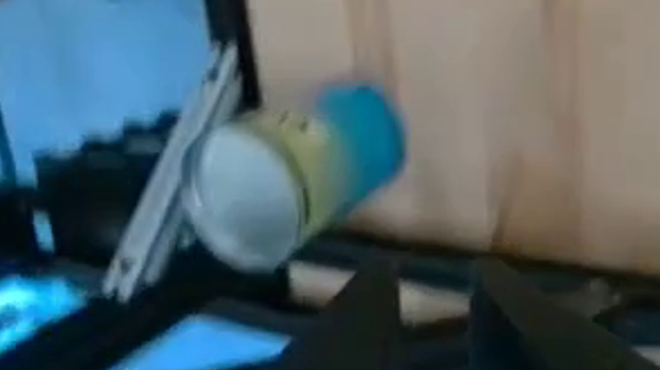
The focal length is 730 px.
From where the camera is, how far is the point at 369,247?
40.7cm

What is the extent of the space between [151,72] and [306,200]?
1.17m

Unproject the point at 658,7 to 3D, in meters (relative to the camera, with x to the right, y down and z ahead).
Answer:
(0.136, -0.073, 0.290)

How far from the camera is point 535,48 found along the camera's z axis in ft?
1.07

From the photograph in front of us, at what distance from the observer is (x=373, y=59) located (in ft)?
1.25

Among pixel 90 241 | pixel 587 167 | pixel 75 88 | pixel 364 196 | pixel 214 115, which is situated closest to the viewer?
pixel 587 167

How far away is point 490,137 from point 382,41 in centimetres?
7.5

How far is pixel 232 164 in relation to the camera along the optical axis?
323 mm

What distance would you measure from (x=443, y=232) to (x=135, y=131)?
29.9 centimetres

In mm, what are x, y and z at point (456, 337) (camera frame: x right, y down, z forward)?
(54, 64, 306)

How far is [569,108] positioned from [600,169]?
0.03 m

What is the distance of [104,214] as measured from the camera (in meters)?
0.53

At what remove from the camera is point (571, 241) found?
0.35 meters

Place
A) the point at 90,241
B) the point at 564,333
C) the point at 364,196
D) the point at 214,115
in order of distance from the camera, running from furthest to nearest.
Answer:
the point at 90,241 → the point at 214,115 → the point at 364,196 → the point at 564,333

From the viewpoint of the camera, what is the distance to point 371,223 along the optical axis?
0.42m

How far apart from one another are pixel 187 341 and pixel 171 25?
3.402 ft

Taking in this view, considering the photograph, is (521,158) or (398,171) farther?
(398,171)

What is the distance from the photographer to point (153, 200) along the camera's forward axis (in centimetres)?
40.1

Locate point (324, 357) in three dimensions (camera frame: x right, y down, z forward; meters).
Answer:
(0.000, 0.016, 0.070)

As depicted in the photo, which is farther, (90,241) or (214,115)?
(90,241)

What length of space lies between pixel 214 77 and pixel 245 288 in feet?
0.42

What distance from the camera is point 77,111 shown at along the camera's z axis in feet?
5.17

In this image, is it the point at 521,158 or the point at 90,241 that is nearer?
the point at 521,158
